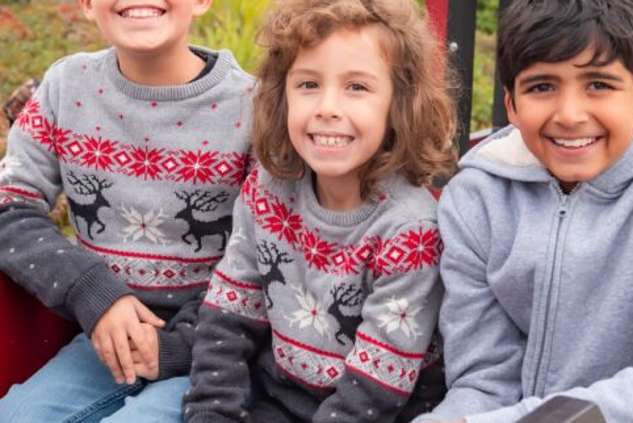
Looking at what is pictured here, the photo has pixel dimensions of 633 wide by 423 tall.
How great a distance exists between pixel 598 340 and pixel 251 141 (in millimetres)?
768

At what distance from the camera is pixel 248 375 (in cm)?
242

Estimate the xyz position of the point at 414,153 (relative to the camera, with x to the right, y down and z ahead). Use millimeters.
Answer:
(167, -100, 2246)

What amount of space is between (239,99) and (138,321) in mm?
493

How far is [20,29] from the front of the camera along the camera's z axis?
7.90 m

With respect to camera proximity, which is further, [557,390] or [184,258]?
[184,258]

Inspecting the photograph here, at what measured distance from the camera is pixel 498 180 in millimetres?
2198

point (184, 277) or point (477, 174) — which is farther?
point (184, 277)

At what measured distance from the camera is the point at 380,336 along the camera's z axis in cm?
218

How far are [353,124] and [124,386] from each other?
74cm

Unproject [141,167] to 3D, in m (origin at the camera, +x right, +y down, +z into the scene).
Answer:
(-0.35, -0.09, 2.62)

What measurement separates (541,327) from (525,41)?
46cm

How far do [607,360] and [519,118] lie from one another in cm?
41

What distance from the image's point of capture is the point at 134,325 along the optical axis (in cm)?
248

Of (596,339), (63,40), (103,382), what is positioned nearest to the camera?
(596,339)

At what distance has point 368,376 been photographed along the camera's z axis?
85.5 inches

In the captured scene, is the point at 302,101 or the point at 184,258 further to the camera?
the point at 184,258

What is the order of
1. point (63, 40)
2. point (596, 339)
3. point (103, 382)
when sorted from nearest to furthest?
point (596, 339) < point (103, 382) < point (63, 40)

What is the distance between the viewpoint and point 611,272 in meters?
2.08

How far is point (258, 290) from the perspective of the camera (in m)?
2.41

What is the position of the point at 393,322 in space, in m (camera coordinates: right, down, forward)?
(0.13, 0.18, 2.17)

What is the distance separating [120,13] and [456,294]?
0.92 m

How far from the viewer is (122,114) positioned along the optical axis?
265 centimetres
